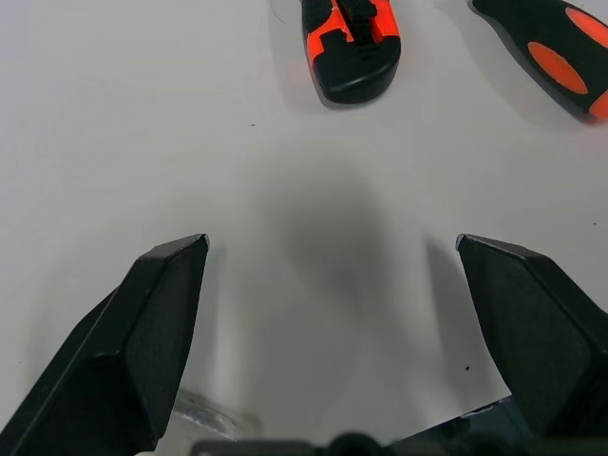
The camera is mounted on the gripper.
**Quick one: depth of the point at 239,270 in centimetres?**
11.8 cm.

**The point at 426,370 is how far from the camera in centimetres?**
10.5 cm.

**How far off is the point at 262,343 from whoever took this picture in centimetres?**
11.0 cm.

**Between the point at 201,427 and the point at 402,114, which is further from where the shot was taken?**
The point at 402,114.

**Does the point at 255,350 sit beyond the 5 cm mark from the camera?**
Yes.

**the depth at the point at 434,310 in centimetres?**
11.2 cm.

